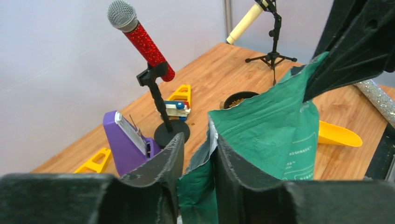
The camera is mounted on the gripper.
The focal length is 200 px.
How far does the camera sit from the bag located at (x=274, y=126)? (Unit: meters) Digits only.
0.189

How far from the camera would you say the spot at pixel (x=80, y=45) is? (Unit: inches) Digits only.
22.3

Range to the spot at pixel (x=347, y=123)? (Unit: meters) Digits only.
0.548

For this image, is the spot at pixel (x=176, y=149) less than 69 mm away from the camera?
No.

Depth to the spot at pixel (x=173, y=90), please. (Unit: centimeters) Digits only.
78.2

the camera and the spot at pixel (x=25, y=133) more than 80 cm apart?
No.

